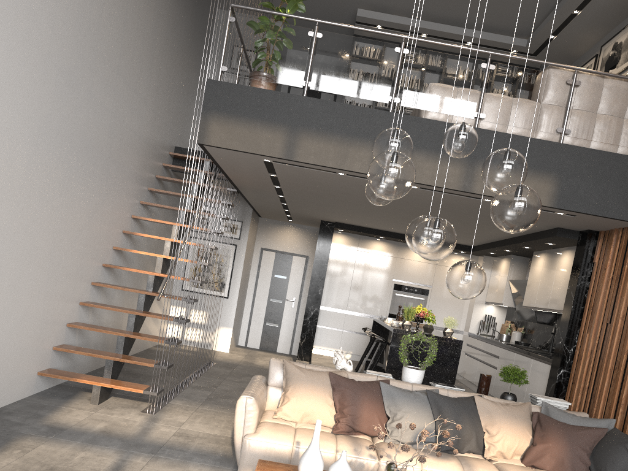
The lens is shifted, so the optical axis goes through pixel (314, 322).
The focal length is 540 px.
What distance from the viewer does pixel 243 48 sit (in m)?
5.08

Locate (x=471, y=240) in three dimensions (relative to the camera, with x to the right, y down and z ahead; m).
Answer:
(2.54, -1.32, 8.62)

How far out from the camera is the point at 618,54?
283 inches

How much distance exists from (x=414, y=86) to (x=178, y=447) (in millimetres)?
3937

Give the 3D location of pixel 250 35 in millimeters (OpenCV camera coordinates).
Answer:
(-599, -2716, 5068)

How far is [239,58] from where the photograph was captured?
508cm

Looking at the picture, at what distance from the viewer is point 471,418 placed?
4484 mm

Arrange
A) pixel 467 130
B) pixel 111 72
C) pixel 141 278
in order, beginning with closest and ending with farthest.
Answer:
pixel 467 130, pixel 111 72, pixel 141 278

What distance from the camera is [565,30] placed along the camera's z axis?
7738mm

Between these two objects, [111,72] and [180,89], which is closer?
[111,72]

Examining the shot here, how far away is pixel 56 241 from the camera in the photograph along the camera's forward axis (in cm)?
515

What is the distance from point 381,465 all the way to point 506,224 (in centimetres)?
211

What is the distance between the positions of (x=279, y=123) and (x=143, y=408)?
3.09 metres

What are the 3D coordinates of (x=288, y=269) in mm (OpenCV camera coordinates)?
(-517, -1085, 10911)

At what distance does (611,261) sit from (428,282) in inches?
174

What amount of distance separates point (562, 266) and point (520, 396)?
174 cm

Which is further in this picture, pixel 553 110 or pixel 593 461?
pixel 553 110

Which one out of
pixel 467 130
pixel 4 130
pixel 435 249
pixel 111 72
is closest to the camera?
pixel 467 130

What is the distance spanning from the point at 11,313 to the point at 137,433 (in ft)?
4.89

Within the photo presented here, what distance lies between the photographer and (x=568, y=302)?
6079 millimetres

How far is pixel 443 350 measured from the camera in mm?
6805

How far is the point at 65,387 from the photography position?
565 centimetres

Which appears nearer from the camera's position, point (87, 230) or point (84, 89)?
point (84, 89)
